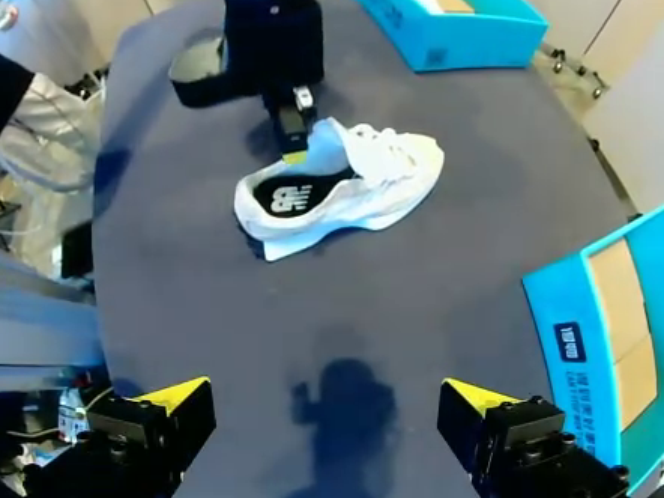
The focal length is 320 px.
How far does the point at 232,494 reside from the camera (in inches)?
12.97

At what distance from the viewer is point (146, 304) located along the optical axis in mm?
409

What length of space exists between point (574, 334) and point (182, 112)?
71.7 cm

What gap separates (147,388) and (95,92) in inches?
91.91

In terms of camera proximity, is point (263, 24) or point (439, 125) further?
point (439, 125)

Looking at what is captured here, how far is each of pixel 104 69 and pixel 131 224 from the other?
2200 millimetres

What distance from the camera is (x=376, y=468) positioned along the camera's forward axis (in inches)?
13.41

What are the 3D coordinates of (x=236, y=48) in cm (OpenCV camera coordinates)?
(-6.3, -13.5, 17.5)

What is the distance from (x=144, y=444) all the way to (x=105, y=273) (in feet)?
1.602

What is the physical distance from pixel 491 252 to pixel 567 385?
228mm

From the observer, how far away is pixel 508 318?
39.2 centimetres

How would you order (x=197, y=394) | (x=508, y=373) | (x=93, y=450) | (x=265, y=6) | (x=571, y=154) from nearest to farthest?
(x=93, y=450) → (x=197, y=394) → (x=265, y=6) → (x=508, y=373) → (x=571, y=154)

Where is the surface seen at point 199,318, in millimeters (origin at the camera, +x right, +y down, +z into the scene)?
(-184, 94, 403)

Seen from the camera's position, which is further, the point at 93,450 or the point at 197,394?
the point at 197,394

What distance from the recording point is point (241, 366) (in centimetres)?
38.4

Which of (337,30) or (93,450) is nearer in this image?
(93,450)

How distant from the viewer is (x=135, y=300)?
1.350ft

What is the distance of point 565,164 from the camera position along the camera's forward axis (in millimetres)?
463

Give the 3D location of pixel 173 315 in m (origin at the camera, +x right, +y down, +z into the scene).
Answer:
(-0.226, 0.092, 0.404)

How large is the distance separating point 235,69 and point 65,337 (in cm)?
79.5

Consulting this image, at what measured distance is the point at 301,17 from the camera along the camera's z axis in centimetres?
16.6

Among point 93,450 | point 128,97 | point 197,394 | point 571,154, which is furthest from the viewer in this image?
point 128,97

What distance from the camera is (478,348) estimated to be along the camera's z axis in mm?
382
